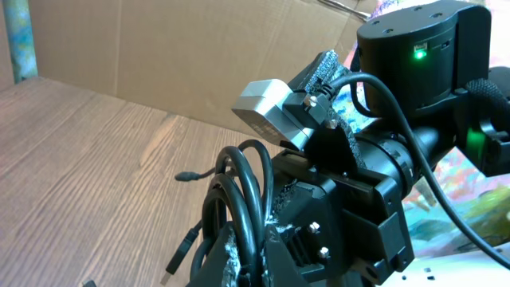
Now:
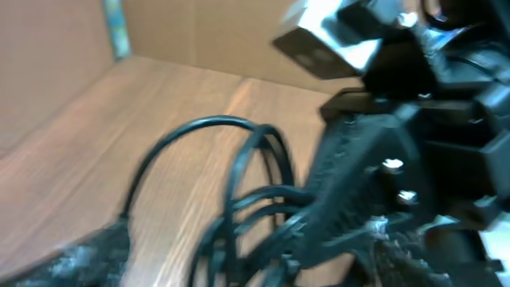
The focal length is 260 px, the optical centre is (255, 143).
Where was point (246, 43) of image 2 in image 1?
[174, 81]
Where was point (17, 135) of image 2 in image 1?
out of view
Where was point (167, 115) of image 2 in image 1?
[78, 148]
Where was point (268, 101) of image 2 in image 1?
[192, 140]
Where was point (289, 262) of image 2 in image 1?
moved
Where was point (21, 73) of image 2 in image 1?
out of view
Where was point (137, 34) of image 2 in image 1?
[49, 55]
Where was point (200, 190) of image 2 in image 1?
[109, 236]
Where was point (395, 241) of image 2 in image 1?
on the gripper
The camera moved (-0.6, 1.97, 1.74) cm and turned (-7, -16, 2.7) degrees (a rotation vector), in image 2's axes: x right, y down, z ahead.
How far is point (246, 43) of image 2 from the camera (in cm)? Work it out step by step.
Match in image 1: (174, 81)
Lens distortion: small
Without the rotation = (174, 81) rotated by (7, 16, -2.7) degrees = (244, 52)
Parallax in y = 52 - 43 = 9 px, too small to triangulate
Estimated depth ≈ 74.0 cm
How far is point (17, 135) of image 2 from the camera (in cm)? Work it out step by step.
Match in image 1: out of view, so can't triangulate
Estimated depth ≈ 51.8 cm
